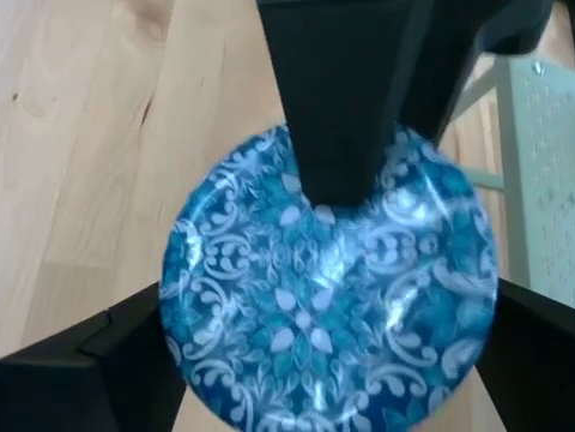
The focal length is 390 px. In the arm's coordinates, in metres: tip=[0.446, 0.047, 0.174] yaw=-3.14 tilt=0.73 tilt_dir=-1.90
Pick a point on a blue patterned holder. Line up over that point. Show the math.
Blue patterned holder: pixel (328, 301)
Where the gripper would land: (336, 279)
Error right in the picture ≈ -0.015 m
Error up in the picture ≈ -0.009 m
Picture right, in the arm's axes = (cos(yaw), sin(yaw)) = (cos(-3.14), sin(-3.14)) = (-1.000, -0.002)
Picture up, in the arm's axes = (-sin(yaw), cos(yaw)) = (0.002, -1.000)
Move = error right × picture right + error up × picture up = -0.015 × (-1.000, -0.002) + (-0.009) × (0.002, -1.000) = (0.015, 0.009) m
New position = tip + move = (0.446, 0.047) + (0.015, 0.009) = (0.461, 0.056) m
Length of the move = √(0.015² + 0.009²) = 0.017 m
Lined up to begin with (within 0.02 m)? 0.017 < 0.02, so yes
